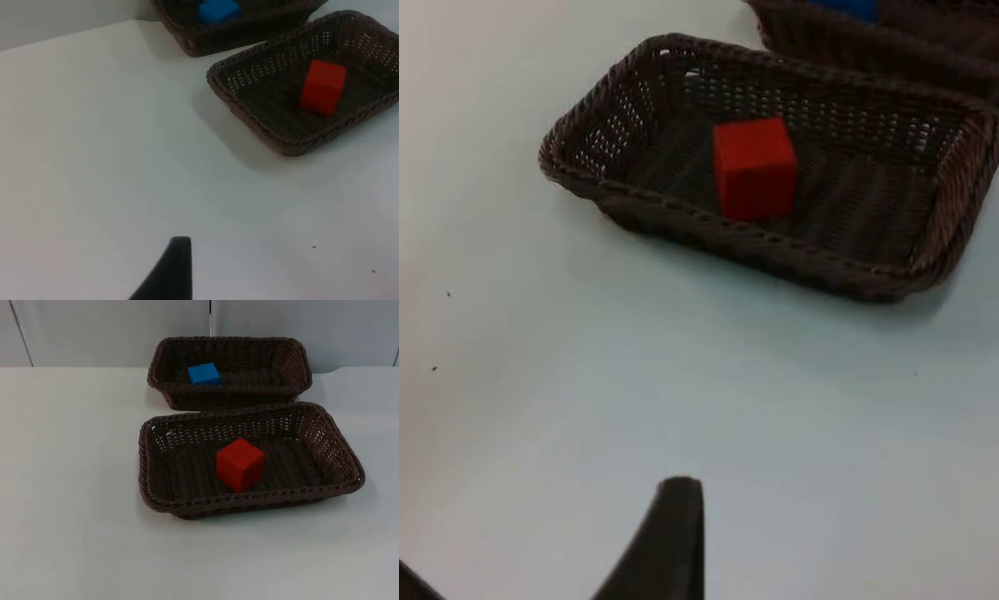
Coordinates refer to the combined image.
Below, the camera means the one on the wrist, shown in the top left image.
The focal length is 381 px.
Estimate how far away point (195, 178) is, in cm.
49.4
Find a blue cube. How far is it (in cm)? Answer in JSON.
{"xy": [218, 9], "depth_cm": 63.2}
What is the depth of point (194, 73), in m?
0.635
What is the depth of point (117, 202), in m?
0.472
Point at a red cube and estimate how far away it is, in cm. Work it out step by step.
Position in the image: (322, 88)
Edge pixels: (315, 112), (330, 63)
Span in pixels = √((330 − 315)² + (112 − 63)²) = 51 px
True span ≈ 6.8 cm
Distance = focal length × true span ÷ span in pixels = 381 × 6.8 ÷ 51 = 50.8 cm
